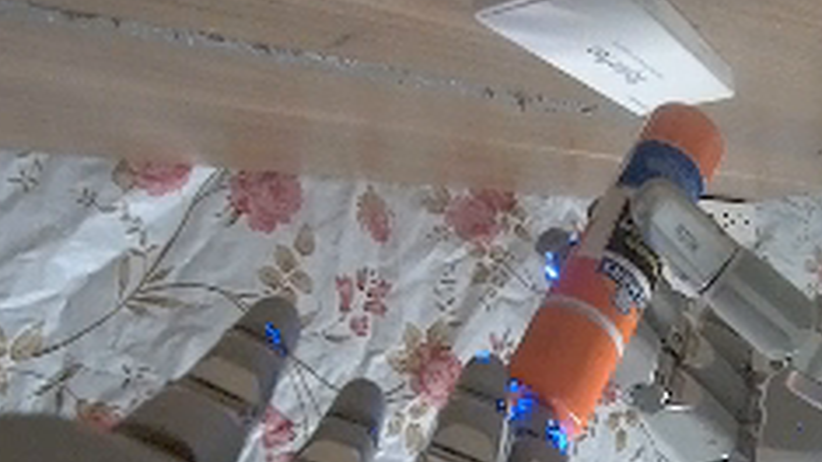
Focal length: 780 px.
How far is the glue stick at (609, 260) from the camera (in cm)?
23.3
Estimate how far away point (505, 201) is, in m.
0.794
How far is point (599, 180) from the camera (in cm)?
77.0
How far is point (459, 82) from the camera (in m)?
0.445
